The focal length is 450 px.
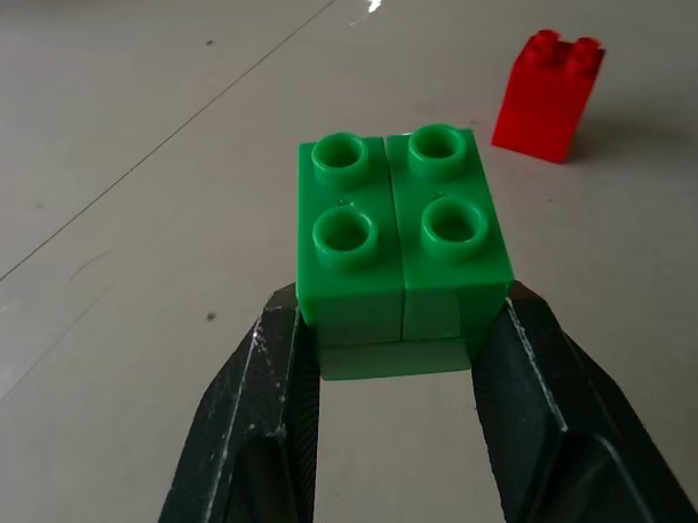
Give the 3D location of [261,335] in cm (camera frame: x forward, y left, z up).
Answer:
(7.5, 1.4, -1.2)

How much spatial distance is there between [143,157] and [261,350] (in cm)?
16.3

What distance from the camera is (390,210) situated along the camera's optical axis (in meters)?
0.08

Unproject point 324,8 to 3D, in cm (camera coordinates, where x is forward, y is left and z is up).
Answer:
(29.6, 1.6, 16.6)

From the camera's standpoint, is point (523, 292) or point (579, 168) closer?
point (523, 292)

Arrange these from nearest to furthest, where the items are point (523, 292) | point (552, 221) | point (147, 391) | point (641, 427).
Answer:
point (641, 427) < point (523, 292) < point (147, 391) < point (552, 221)

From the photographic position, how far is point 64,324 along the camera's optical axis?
14.6 cm

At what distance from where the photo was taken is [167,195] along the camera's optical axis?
184 mm

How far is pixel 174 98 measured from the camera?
230 millimetres

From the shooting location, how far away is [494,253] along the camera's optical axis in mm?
72

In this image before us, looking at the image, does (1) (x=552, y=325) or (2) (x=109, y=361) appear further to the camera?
(2) (x=109, y=361)

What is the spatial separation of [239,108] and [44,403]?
0.507 ft

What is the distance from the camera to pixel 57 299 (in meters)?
0.15

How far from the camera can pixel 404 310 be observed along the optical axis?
0.244 ft

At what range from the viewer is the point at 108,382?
131 millimetres

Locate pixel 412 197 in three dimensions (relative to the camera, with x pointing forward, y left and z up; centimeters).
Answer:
(7.8, -1.1, 1.1)

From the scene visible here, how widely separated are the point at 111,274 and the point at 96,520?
3.21 inches

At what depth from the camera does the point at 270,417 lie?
60mm

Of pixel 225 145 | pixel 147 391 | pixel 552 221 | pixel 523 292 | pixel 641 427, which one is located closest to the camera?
pixel 641 427

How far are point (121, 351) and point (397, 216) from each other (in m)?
0.10

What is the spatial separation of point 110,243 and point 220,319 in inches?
2.36

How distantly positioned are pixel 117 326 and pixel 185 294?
23mm

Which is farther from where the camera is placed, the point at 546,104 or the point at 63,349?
the point at 546,104
